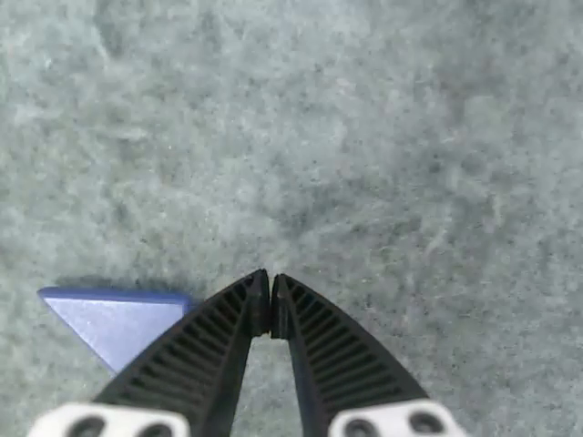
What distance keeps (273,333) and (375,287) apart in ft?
0.155

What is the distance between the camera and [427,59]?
148 mm

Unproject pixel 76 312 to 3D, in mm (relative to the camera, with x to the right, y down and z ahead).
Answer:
(-72, 30, 134)

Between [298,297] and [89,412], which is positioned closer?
[89,412]

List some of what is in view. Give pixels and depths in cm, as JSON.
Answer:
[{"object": "purple triangle", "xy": [114, 319], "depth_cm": 13.4}]

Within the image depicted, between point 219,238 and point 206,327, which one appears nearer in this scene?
point 206,327

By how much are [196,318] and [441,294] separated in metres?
0.095

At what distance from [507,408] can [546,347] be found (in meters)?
0.028

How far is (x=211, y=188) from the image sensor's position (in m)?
0.144

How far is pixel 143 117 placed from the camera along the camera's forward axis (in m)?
0.139

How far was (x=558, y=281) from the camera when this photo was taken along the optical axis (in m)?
0.161

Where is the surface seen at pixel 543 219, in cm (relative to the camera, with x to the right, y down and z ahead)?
(9.3, 0.0, 15.7)

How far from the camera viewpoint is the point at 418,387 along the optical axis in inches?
3.31

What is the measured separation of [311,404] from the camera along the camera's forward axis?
0.083 metres

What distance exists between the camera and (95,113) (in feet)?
0.449

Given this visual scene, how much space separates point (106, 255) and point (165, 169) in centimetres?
3.6

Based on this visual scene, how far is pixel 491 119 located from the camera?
15.2cm

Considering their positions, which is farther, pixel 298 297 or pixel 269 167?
pixel 269 167
